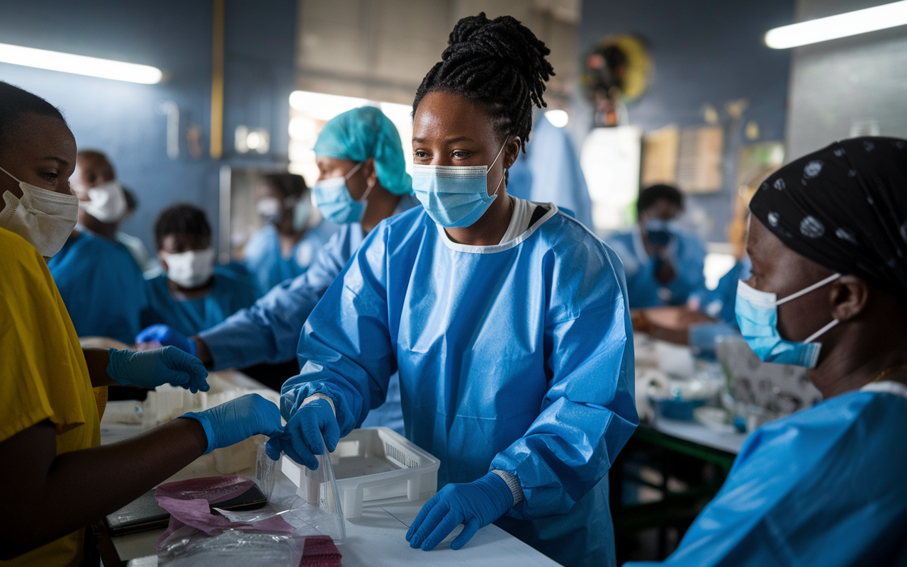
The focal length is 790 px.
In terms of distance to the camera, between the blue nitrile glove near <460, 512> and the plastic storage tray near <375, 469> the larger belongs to the plastic storage tray.
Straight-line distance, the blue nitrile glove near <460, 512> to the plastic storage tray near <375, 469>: 0.26 m.
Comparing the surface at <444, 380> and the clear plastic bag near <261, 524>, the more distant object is the surface at <444, 380>.
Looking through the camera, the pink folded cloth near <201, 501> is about 1.24 m away.
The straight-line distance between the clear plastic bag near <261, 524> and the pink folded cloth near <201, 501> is 0.12 m.
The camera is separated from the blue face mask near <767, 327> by 1.13 m.
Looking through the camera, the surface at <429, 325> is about 1.46 m away.
